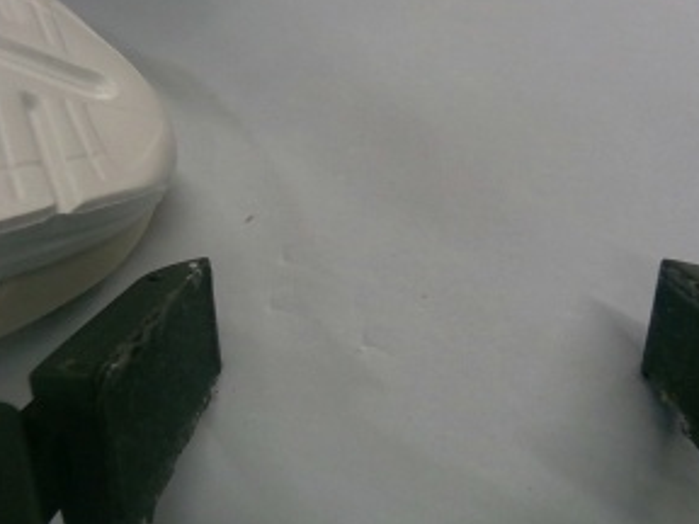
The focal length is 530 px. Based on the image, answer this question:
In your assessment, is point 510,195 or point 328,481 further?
point 510,195

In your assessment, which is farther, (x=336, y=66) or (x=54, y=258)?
(x=336, y=66)

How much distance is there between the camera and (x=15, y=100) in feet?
0.273

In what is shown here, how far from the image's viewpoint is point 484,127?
128mm

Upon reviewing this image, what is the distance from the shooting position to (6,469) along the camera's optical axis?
5.5 cm

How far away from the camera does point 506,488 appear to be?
9.3cm

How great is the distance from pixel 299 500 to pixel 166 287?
4.5 cm

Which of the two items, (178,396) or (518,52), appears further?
(518,52)

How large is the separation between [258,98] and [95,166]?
2.38 inches

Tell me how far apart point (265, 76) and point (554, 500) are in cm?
11.9

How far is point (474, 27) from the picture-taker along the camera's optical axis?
144 millimetres

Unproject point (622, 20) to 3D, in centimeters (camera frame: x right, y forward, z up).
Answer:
(7.7, 14.2, 6.8)

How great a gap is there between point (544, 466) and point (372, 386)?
35mm

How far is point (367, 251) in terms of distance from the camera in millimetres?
115

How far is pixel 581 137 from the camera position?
0.411 ft

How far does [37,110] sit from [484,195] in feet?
0.286

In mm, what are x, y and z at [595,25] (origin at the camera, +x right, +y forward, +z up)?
(69, 142, 66)

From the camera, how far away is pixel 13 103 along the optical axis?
3.24 inches

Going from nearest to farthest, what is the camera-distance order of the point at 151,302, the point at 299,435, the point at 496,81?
the point at 151,302 → the point at 299,435 → the point at 496,81

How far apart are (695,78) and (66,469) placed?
15.8 cm

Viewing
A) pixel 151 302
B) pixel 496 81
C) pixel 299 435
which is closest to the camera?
pixel 151 302

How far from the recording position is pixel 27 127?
0.081 meters

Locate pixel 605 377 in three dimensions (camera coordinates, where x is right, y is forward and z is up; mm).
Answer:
(50, 100, -23)
